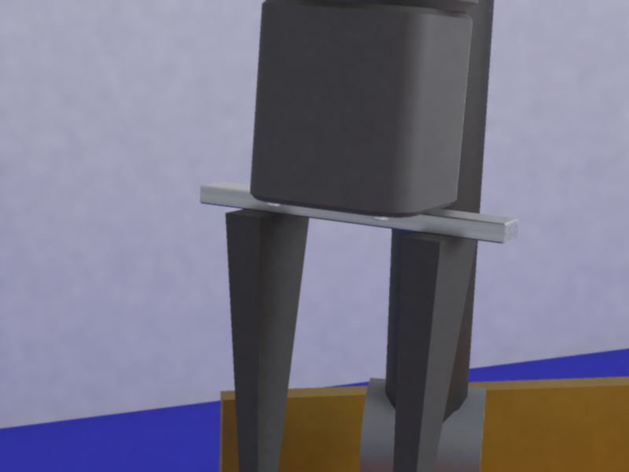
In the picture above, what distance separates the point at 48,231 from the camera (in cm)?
320.2

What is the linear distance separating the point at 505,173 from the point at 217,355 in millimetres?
971

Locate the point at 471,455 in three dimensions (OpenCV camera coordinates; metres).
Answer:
(0.112, 0.156, 0.922)

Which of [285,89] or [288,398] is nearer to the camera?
[285,89]

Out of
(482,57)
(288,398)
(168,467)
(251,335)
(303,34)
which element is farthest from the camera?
(168,467)

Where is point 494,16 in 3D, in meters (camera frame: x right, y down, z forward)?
(0.492, -0.601, 3.533)

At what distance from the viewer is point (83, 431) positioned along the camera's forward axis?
129.33 inches

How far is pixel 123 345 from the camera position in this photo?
3.36 meters

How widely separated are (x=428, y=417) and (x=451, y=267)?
4.7cm

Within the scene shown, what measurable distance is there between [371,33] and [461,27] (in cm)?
3.9

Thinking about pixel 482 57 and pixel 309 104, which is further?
pixel 482 57

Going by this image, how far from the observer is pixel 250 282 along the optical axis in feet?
1.32

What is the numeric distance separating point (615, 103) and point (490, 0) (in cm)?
304.1

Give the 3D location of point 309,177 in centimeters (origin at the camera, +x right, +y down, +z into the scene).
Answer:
(-0.1, -1.7, 37.6)

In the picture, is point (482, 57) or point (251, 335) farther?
point (482, 57)

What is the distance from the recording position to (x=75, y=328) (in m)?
3.29

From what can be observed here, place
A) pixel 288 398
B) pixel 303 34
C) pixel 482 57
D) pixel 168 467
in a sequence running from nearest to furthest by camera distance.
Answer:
pixel 303 34, pixel 482 57, pixel 288 398, pixel 168 467

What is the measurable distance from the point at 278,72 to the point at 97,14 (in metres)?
2.82

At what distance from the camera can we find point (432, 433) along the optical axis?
0.40 meters

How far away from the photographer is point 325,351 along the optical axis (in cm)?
359.9

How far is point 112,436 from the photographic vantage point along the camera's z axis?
10.706 ft

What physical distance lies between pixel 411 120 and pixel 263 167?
0.154 feet

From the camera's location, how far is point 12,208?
315.1 centimetres
